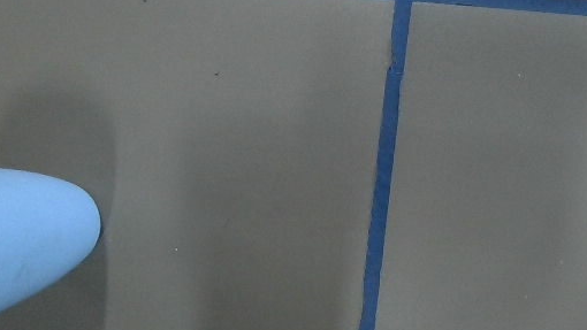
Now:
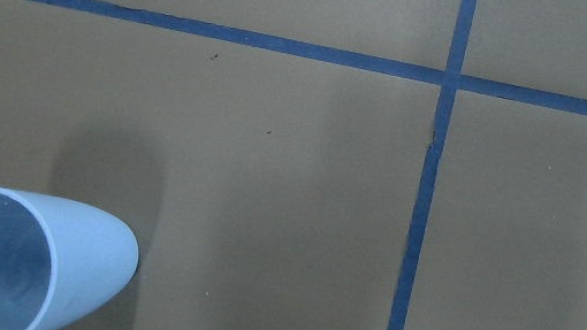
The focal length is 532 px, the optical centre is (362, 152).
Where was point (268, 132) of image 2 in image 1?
[216, 74]
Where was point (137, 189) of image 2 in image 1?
[88, 150]
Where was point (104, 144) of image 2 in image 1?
[45, 107]
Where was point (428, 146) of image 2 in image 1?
[388, 68]
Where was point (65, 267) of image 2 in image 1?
[1, 238]
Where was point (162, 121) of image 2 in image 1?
[103, 75]
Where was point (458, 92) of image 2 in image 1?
[414, 5]
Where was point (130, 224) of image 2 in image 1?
[86, 188]
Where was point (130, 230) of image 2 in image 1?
[87, 194]
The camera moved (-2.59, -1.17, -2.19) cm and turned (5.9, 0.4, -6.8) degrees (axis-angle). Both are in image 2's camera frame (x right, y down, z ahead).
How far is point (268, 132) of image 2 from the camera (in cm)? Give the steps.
Match in image 1: (216, 74)
Lens distortion: small
With the camera's turn undone = (216, 74) rotated by (-5.9, -0.4, 6.8) degrees = (221, 112)
Disparity in x = 221 - 268 = -47 px
Pixels from centre = 221 - 362 = -141 px
Depth = (focal length * move right - pixels from centre * move ahead) / disparity = (532 * (-2.59) - (-141) * (-2.19)) / (-47) = (-1377.88 - 308.79) / (-47) = -1686.67 / (-47) = 35.9 cm
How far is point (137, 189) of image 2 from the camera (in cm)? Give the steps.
Match in image 1: (88, 150)
Lens distortion: small
With the camera's turn undone = (88, 150) rotated by (-5.9, -0.4, 6.8) degrees = (82, 172)
Disparity in x = 82 - 137 = -55 px
Pixels from centre = 82 - 362 = -280 px
Depth = (focal length * move right - pixels from centre * move ahead) / disparity = (532 * (-2.59) - (-280) * (-2.19)) / (-55) = (-1377.88 - 613.2) / (-55) = -1991.08 / (-55) = 36.2 cm
